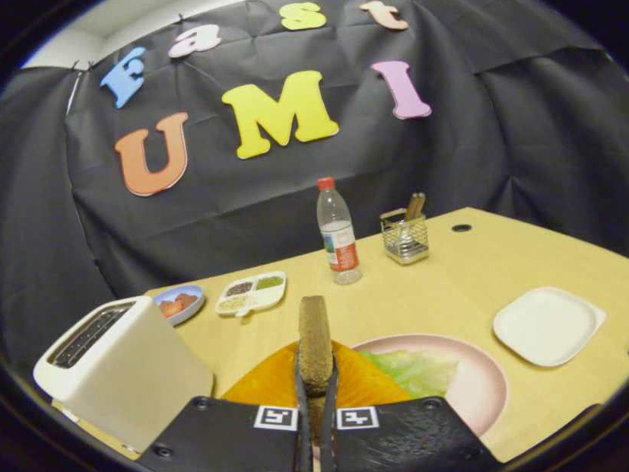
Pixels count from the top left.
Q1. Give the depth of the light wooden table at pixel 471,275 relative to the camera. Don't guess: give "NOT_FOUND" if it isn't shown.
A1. 37.3 cm

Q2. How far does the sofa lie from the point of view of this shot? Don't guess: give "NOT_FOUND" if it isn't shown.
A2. NOT_FOUND

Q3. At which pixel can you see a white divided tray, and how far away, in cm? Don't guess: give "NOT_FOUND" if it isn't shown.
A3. 252,292, 52.1 cm

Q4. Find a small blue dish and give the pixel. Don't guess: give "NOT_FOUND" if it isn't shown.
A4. 179,304

